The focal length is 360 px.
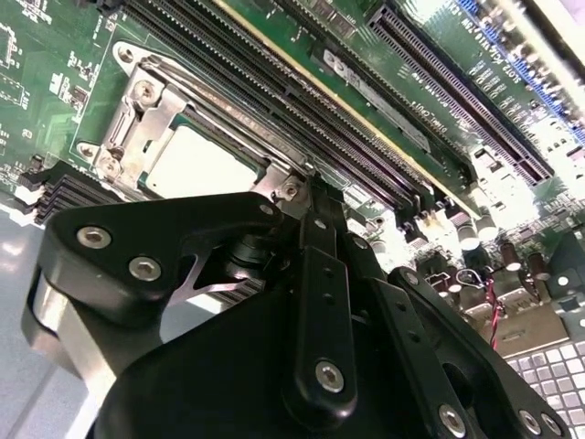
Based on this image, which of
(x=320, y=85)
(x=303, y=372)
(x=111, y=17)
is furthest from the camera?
(x=111, y=17)

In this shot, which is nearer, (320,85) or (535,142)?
(320,85)

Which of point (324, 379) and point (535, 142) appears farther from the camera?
point (535, 142)

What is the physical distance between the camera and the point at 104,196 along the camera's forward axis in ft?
0.571

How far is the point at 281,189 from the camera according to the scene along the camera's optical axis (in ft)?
0.519

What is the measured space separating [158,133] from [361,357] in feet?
0.378

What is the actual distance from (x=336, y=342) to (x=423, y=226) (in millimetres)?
92

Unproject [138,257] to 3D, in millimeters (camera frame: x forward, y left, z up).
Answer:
(73, 31, -8)

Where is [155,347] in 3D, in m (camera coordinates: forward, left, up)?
(0.070, 0.026, -0.025)

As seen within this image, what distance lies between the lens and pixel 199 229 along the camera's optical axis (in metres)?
0.090

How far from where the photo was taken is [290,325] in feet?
0.250

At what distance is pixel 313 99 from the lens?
0.133m

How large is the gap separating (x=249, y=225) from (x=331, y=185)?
6.5 cm

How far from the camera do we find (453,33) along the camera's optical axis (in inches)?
4.44

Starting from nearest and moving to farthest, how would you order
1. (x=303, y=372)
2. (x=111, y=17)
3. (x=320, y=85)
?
(x=303, y=372) < (x=320, y=85) < (x=111, y=17)

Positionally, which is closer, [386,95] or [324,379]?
[324,379]

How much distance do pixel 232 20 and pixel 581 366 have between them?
19.0 cm

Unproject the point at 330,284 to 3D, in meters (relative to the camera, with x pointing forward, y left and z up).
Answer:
(0.087, -0.009, -0.016)

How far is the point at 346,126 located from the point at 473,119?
4.4 centimetres

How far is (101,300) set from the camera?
0.068 metres

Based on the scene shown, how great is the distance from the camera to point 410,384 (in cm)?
6.8

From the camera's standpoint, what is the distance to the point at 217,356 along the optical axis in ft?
0.215

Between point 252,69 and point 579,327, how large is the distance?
0.174 m
